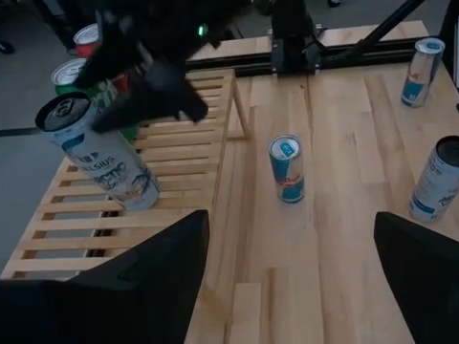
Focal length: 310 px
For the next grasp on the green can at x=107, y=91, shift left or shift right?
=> Going by the photo, left.
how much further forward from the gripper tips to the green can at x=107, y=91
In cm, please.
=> The green can at x=107, y=91 is 33.0 centimeters ahead.
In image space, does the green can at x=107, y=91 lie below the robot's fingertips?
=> No.
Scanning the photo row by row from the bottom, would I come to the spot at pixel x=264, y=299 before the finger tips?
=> Yes.
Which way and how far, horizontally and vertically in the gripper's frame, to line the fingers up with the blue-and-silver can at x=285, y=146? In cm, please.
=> Shift 1.0 centimeters to the right and 6.8 centimeters down.
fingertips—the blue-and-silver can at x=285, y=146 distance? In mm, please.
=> About 379 millimeters.
